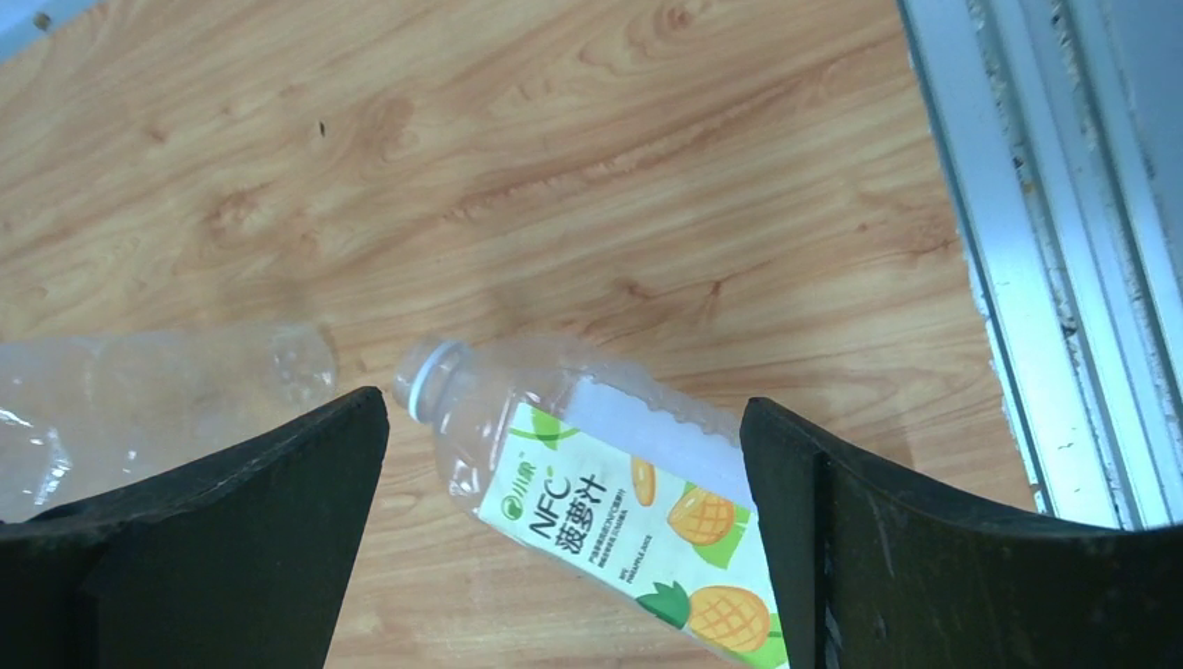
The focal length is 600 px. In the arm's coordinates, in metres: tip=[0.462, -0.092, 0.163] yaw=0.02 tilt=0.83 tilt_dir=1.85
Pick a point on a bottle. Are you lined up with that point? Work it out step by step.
Bottle: pixel (589, 460)
Where the gripper would land if lowered vertically: (657, 346)
Error right in the image ≈ -0.011 m
Error up in the image ≈ -0.034 m
Image right, in the arm's axes = (cos(yaw), sin(yaw)) = (cos(0.02), sin(0.02)) = (1.000, 0.020)
Image up, in the arm's axes = (-sin(yaw), cos(yaw)) = (-0.020, 1.000)
Move = error right × image right + error up × image up = -0.011 × (1.000, 0.020) + (-0.034) × (-0.020, 1.000) = (-0.010, -0.034) m
Target = tip + move = (0.462, -0.092) + (-0.010, -0.034) = (0.452, -0.126) m
Distance to move = √((-0.010)² + (-0.034)²) = 0.035 m
Lined up (within 0.02 m)? 0.035 ≥ 0.02, so no
